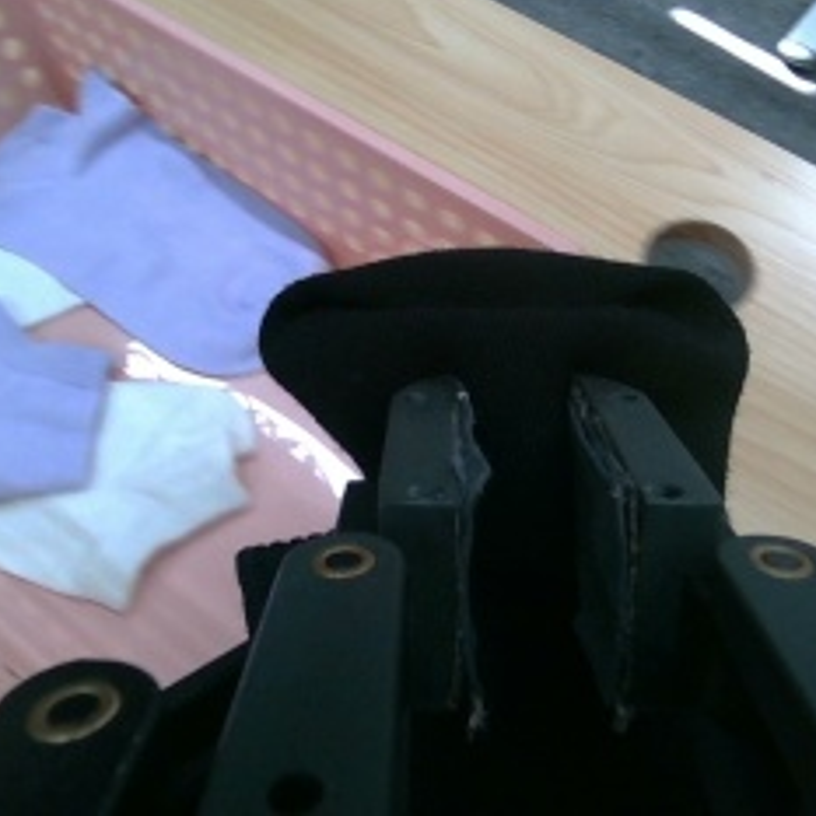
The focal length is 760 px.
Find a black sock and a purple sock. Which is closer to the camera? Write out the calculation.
Black sock: pixel (502, 344), depth ≈ 10.4 cm
Purple sock: pixel (117, 222), depth ≈ 32.8 cm
Comparison: 10.4 < 32.8
Closer to the camera: black sock
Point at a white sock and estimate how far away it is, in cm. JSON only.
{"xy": [138, 485], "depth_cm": 28.3}
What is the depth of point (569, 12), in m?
1.261
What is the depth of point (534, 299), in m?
0.115
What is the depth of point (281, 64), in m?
0.382
